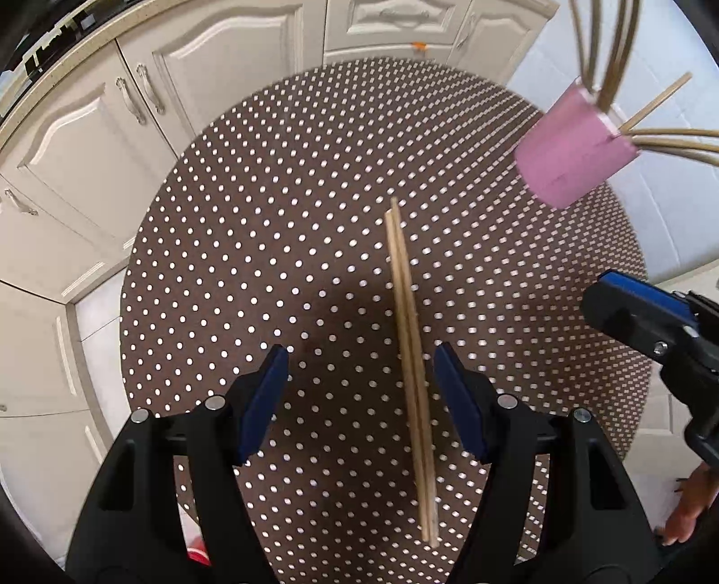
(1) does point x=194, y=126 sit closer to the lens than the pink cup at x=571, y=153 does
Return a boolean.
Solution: False
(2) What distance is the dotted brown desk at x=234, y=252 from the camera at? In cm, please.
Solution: About 16.2cm
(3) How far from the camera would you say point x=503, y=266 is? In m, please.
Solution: About 0.185m
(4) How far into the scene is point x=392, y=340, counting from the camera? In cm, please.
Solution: About 16.1cm
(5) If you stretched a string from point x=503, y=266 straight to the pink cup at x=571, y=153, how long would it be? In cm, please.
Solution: About 11.1cm
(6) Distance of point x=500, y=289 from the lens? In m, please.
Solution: About 0.179m
